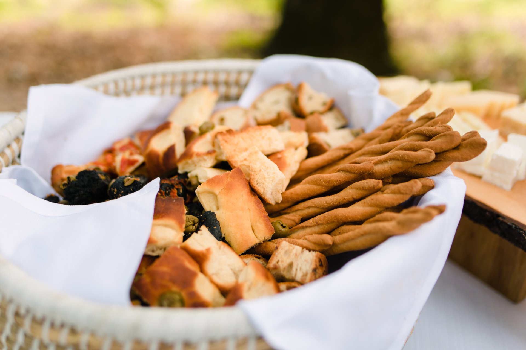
how big is the cheese cube at (482, 157) lengthwise
Report lengths in cm. A rough figure will do.
The span of the cheese cube at (482, 157) along its longest direction is 5 cm.
The crusty bread piece at (177, 283): how long in cm? A rough figure will do.
In real life, the crusty bread piece at (177, 283) is about 6 cm long.
In this picture, how far from the camera is the cheese cube at (482, 157) in cm? A rough figure will do.
The depth at the cheese cube at (482, 157) is 43 cm.
